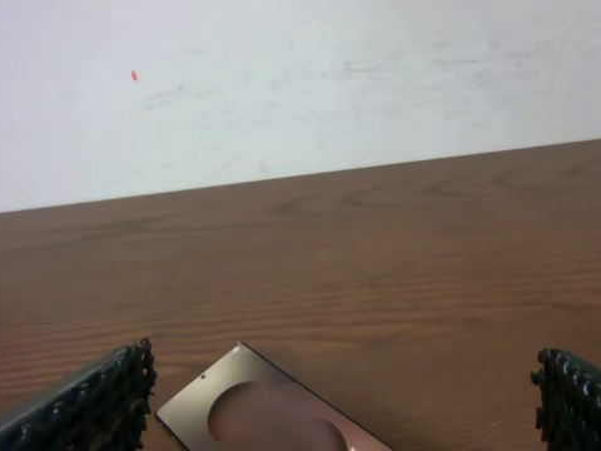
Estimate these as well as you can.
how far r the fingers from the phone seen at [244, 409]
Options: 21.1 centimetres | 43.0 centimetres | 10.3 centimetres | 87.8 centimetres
21.1 centimetres

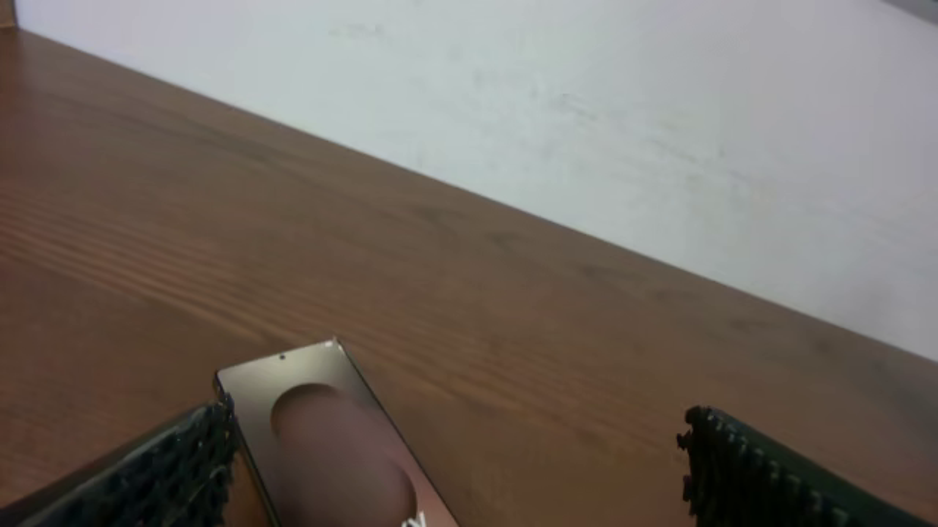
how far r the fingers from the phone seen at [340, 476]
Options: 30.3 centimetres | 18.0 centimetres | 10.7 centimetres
18.0 centimetres

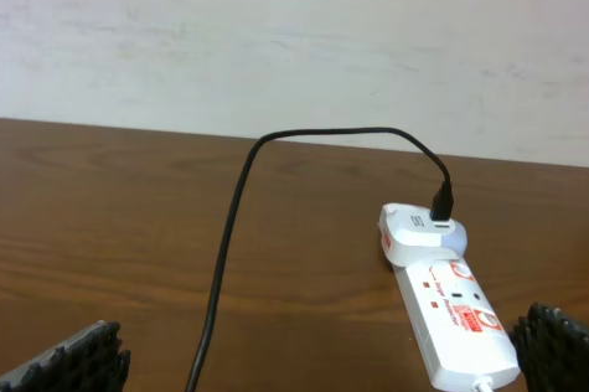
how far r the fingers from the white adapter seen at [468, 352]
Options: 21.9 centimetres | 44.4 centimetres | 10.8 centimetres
21.9 centimetres

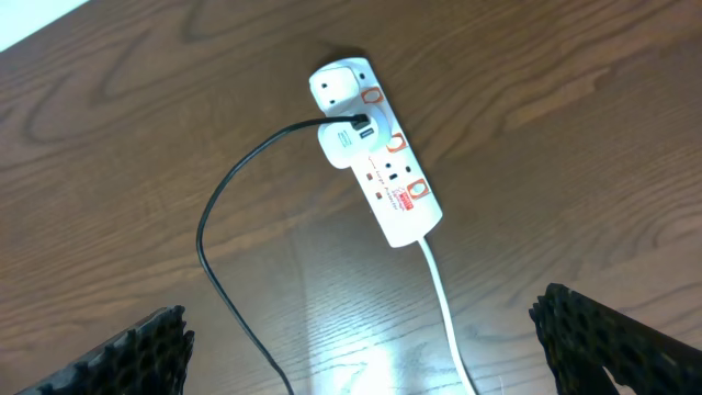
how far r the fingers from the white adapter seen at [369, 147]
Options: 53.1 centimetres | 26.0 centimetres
26.0 centimetres

